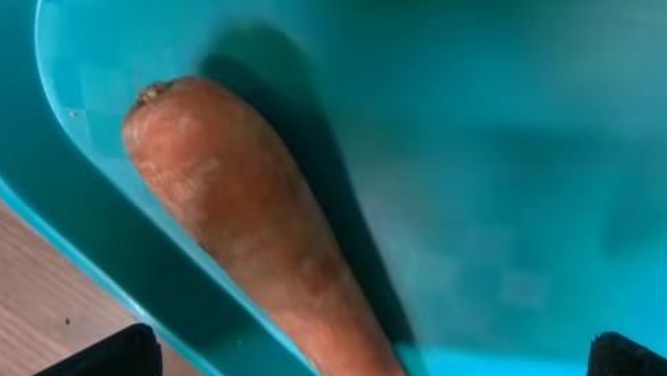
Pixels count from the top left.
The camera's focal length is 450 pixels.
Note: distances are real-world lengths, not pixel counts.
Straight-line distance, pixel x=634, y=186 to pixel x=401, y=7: 6.8 cm.
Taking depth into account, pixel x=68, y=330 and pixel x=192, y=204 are 11.0 cm apart.
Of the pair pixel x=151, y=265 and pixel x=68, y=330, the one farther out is pixel x=68, y=330.
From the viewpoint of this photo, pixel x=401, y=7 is 9.3 cm away.
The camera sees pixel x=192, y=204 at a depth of 9.2 cm.
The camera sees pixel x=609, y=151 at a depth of 9.6 cm.
